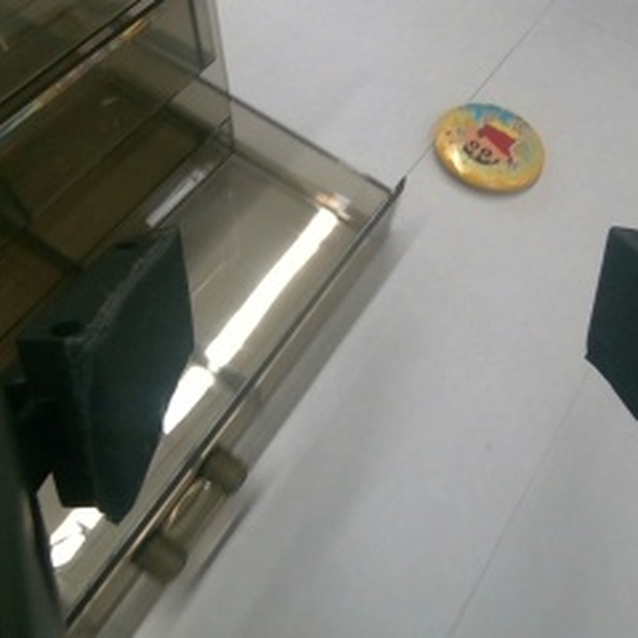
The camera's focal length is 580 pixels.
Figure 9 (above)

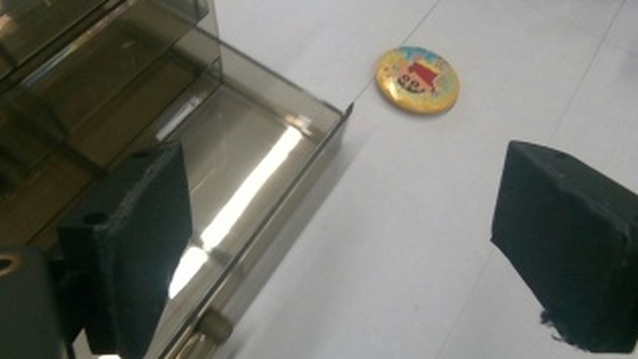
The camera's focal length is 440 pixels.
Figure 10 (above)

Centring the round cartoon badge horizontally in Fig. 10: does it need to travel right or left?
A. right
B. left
B.
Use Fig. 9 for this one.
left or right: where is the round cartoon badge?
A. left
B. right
B.
